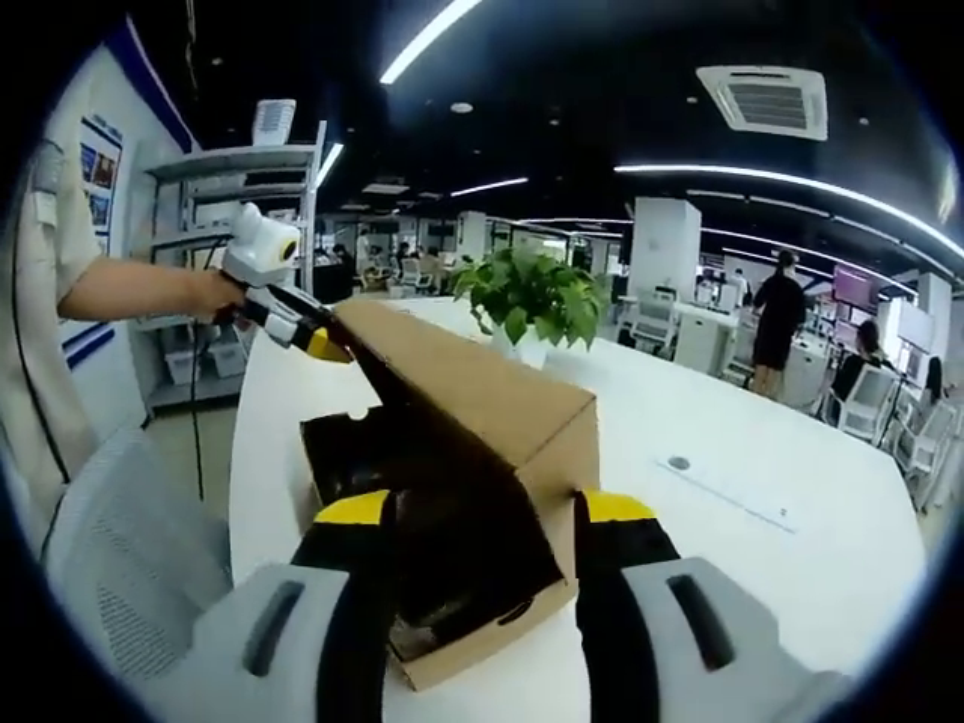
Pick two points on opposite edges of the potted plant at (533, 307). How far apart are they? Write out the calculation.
Physical size ≈ 34.8 cm
Edges: (457, 277), (595, 332)
Apparent size = √((595 - 457)² + (332 - 277)²) = 149 px
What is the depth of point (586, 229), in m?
5.447
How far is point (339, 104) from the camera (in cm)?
233.2
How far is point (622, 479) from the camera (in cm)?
39.2
